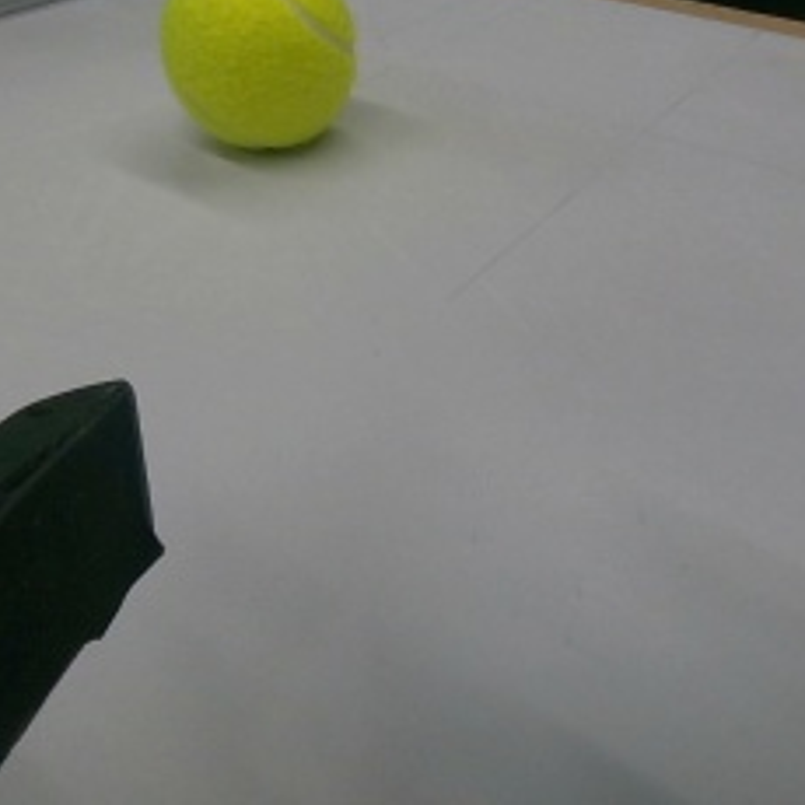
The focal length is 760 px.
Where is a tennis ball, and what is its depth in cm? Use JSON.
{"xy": [257, 19], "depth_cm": 23.1}
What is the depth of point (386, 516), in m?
0.156
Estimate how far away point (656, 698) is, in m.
0.129
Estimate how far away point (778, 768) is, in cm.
12.1
